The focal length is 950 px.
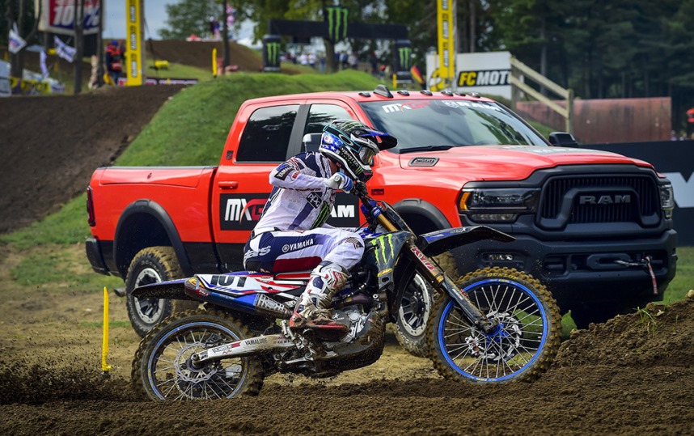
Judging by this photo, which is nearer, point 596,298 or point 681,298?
point 596,298

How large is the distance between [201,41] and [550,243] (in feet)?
213

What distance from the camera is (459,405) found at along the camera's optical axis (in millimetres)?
5043

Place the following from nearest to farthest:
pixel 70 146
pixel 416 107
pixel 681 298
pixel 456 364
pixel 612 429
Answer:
pixel 612 429 → pixel 456 364 → pixel 416 107 → pixel 681 298 → pixel 70 146

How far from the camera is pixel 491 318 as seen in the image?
571cm

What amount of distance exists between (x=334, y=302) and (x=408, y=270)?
51cm

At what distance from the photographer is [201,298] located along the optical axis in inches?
233

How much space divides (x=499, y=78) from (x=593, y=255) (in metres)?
27.4

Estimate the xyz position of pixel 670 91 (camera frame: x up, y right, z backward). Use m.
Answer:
(7.47, 19.17, -56.12)

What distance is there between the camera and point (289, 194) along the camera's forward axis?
6.13 meters

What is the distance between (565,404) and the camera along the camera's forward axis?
4965mm

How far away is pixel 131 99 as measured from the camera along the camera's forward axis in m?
27.2

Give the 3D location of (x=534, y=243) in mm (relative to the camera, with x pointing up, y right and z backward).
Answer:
(-182, 1359, -6883)

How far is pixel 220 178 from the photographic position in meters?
8.68

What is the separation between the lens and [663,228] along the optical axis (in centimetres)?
730

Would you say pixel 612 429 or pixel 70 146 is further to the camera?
pixel 70 146

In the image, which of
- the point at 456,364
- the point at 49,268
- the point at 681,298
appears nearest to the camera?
the point at 456,364

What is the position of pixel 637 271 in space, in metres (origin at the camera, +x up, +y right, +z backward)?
(-0.40, 2.16, -7.05)

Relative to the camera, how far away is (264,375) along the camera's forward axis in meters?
5.91

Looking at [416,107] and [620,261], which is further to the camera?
[416,107]

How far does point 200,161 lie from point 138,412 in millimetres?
13994

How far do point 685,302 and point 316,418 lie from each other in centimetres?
359

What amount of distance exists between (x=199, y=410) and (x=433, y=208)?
270 centimetres
